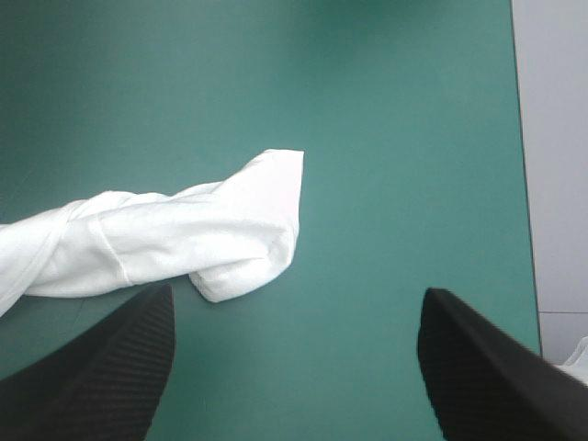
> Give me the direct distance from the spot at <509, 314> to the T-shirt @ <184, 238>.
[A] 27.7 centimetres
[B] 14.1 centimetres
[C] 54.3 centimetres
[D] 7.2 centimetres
A
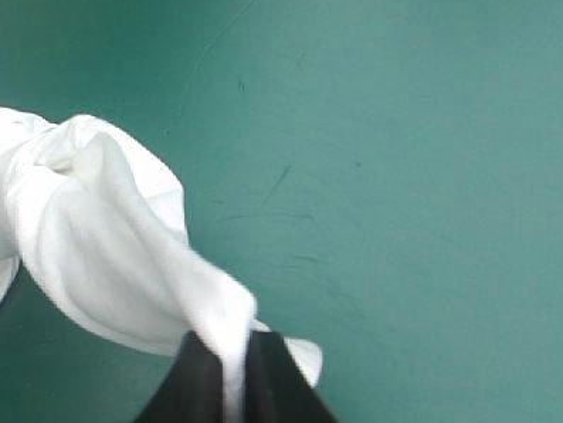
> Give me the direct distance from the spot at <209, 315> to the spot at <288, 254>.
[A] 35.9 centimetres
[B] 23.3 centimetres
B
